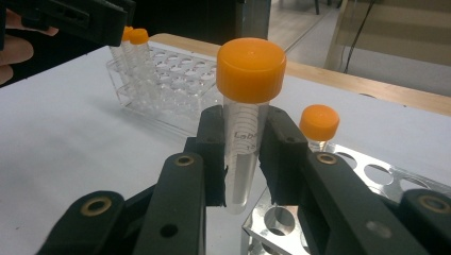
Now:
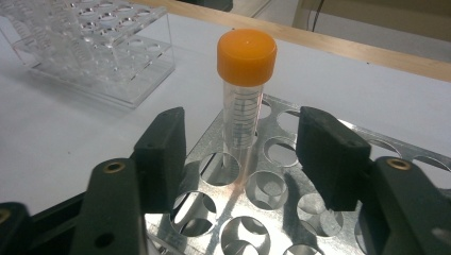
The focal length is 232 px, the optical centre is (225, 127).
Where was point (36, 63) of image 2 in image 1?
[128, 102]
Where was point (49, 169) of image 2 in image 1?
[146, 186]
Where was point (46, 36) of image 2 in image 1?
[145, 86]
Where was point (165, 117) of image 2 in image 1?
on the gripper
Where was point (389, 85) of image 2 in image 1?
[427, 127]
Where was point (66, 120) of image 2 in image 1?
[153, 148]
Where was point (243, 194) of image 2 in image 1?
hidden
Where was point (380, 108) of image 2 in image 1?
[417, 149]
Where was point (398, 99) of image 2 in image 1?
[436, 141]
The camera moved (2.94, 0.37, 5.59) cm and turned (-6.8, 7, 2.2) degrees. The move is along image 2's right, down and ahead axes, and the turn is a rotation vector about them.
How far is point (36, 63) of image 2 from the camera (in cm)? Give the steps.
In image 1: (128, 102)
Lens distortion: small
Corrected for the turn = (128, 102) rotated by (6.8, -7, -2.2) degrees = (89, 76)
Parallax in x = 89 - 36 = 53 px
Pixels from centre = 89 - 225 = -136 px
Depth = (focal length * move right - pixels from centre * move ahead) / parallax = (232 * 2.94 - (-136) * 5.59) / 53 = (682.08 - (-760.24)) / 53 = 1442.32 / 53 = 27.2 cm
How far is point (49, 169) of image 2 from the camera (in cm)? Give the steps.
In image 1: (146, 186)
Lens distortion: small
Corrected for the turn = (146, 186) rotated by (6.8, -7, -2.2) degrees = (117, 163)
Parallax in x = 117 - 49 = 68 px
Pixels from centre = 117 - 225 = -108 px
Depth = (focal length * move right - pixels from centre * move ahead) / parallax = (232 * 2.94 - (-108) * 5.59) / 68 = (682.08 - (-603.72)) / 68 = 1285.8 / 68 = 18.9 cm
